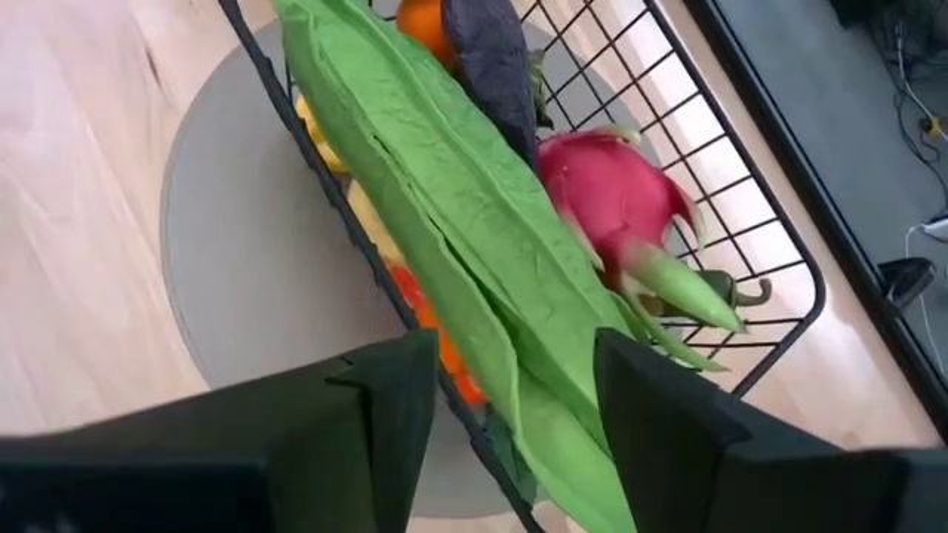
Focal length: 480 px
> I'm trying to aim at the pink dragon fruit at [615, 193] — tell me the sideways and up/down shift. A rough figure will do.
right by 3 inches; up by 0 inches
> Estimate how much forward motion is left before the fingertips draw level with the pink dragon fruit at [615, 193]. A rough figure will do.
6 inches
